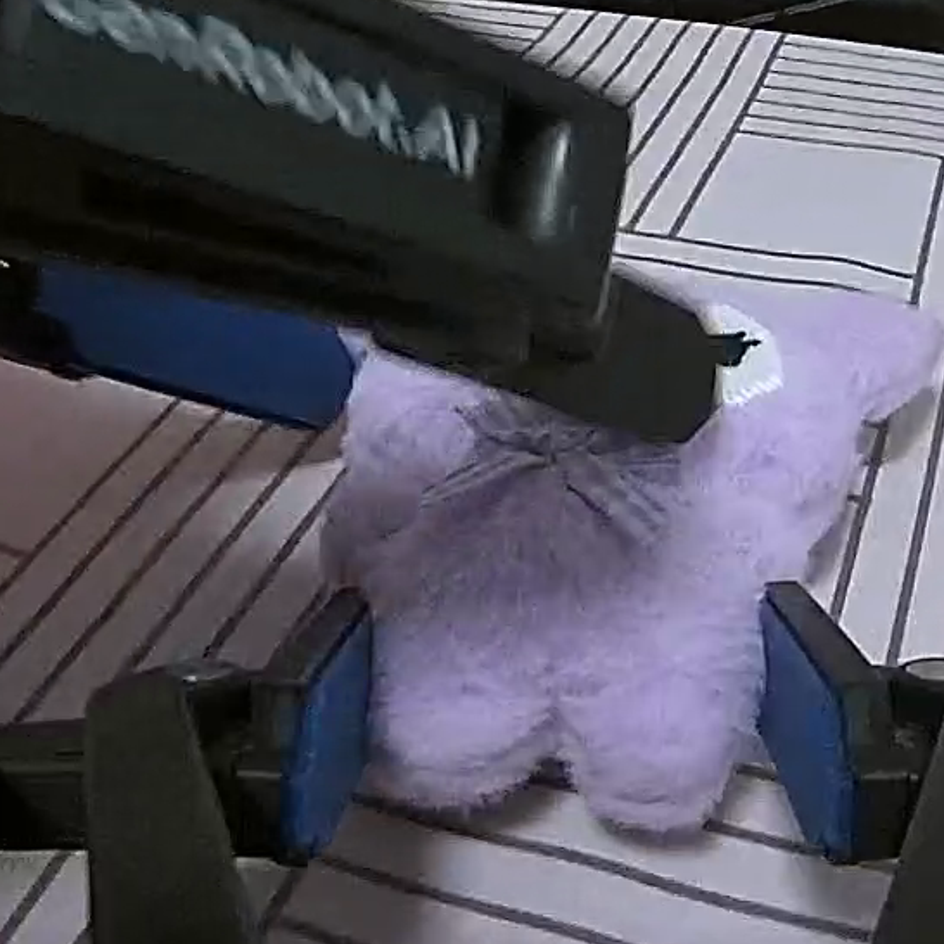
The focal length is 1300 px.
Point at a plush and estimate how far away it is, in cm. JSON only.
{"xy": [569, 619], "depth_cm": 15.1}
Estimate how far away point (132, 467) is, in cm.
22.1
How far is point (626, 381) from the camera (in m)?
0.138
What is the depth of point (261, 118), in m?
0.080
